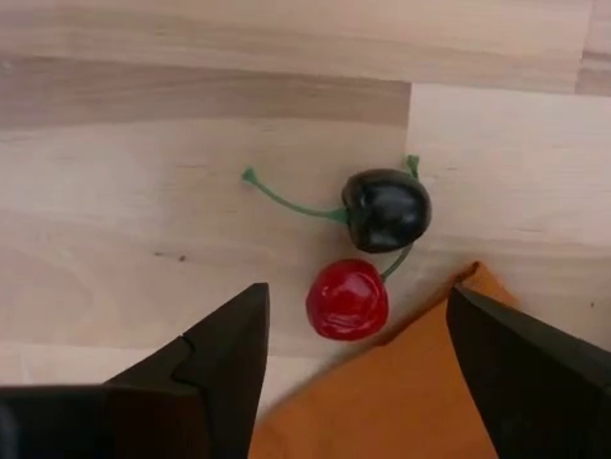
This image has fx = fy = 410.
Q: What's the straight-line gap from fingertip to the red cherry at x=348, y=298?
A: 0.5 in
